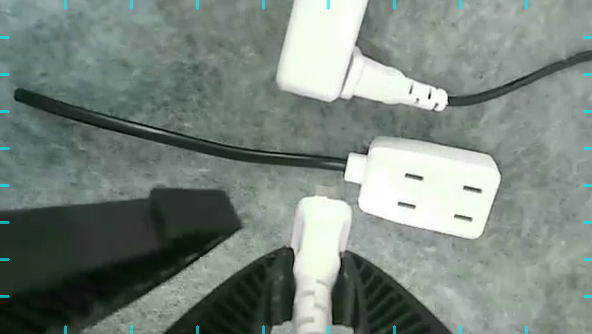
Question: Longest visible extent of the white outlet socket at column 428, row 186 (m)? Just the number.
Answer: 0.058

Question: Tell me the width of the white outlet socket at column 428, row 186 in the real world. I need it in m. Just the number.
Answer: 0.033

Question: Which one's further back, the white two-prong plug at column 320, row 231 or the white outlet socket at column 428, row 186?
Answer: white outlet socket

